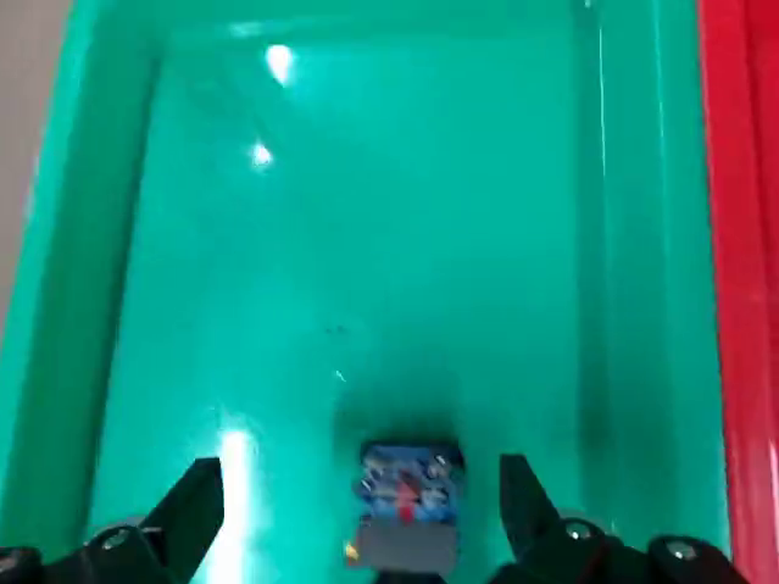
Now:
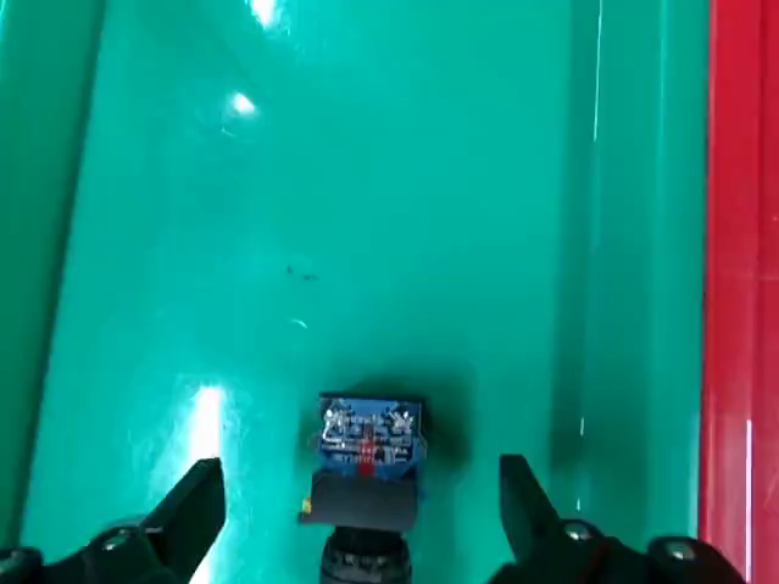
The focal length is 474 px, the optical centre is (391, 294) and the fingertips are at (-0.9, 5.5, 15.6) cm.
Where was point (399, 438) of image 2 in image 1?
[435, 481]
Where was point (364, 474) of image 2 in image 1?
[404, 518]
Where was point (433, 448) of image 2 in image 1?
[467, 489]
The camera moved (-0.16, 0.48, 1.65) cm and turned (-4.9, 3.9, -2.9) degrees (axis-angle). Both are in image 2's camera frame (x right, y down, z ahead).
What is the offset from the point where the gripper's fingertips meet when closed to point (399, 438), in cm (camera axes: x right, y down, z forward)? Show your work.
Same point in image 1: (435, 481)
Lens distortion: small
Corrected for the turn = (435, 481) rotated by (4.9, -3.9, 2.9) degrees = (394, 436)
Parallax in x = 394 − 399 = -5 px, too small to triangulate
Estimated depth ≈ 14.7 cm
Right of the camera = (x − centre x) × depth ÷ focal length = (399 − 391) × 14.7 ÷ 474 = 0.2 cm
Down from the camera = (y − centre y) × depth ÷ focal length = (438 − 294) × 14.7 ÷ 474 = 4.5 cm
From the fingertips = (right, down, depth) − fingertips = (0.2, 4.5, 14.7) − (-0.9, 5.5, 15.6) = (1.1, -1.0, -0.9) cm
Between the fingers? maybe
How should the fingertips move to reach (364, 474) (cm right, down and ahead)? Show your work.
Same point in image 1: (404, 518)
Lens distortion: small
Corrected for the turn = (404, 518) rotated by (4.9, -3.9, 2.9) degrees = (362, 470)
Parallax in y = 470 − 474 = -4 px, too small to triangulate
Estimated depth ≈ 14.5 cm
Right of the camera = (x − centre x) × depth ÷ focal length = (364 − 391) × 14.5 ÷ 474 = -0.8 cm
Down from the camera = (y − centre y) × depth ÷ focal length = (474 − 294) × 14.5 ÷ 474 = 5.5 cm
From the fingertips = (right, down, depth) − fingertips = (-0.8, 5.5, 14.5) − (-0.9, 5.5, 15.6) = (0.1, 0.0, -1.1) cm
Between the fingers? yes
